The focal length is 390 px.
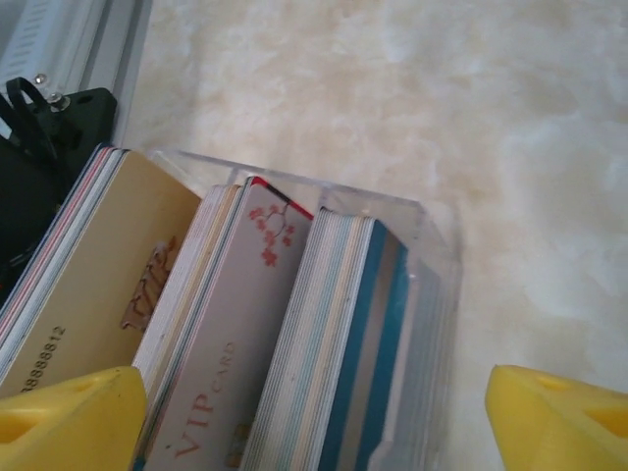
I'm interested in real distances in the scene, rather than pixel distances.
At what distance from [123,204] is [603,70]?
0.233 meters

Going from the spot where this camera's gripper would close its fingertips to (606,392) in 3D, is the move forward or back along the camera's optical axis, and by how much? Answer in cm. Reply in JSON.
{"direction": "back", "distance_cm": 1.9}

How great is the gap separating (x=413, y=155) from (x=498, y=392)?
13.2cm

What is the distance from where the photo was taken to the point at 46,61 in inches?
11.67

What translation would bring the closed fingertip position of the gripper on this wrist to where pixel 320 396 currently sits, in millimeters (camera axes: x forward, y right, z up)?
(10, 1, -7)

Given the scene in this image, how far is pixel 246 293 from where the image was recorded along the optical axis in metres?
0.118

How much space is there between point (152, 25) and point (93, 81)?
64 millimetres

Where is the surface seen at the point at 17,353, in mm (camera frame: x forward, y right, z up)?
(97, -76, -29)

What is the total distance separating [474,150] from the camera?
7.42 inches

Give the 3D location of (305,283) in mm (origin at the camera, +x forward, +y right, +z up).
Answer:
(119, -3, -13)

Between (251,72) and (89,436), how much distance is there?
0.225m

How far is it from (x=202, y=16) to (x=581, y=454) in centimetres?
32.5

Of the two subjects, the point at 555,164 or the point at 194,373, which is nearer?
the point at 194,373

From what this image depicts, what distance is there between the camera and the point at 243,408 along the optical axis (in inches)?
4.44

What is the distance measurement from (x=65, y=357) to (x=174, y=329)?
1.19 inches

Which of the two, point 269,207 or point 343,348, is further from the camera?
point 269,207

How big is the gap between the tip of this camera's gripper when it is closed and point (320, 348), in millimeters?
17

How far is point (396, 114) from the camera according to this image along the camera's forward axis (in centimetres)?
20.7

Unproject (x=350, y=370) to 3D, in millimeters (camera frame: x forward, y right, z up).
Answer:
(108, 10, -37)

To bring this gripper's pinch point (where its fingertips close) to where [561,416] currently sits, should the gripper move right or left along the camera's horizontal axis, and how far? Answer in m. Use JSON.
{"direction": "right", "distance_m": 0.043}

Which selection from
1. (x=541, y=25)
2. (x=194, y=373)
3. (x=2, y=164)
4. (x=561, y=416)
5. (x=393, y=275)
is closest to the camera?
(x=561, y=416)

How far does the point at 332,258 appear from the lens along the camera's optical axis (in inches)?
4.73

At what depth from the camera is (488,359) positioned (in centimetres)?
14.7

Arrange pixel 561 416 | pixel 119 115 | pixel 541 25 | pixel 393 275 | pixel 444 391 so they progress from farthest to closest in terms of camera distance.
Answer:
pixel 119 115, pixel 541 25, pixel 444 391, pixel 393 275, pixel 561 416

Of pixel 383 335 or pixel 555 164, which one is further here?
pixel 555 164

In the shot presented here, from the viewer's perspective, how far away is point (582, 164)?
174 mm

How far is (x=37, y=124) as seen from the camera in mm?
228
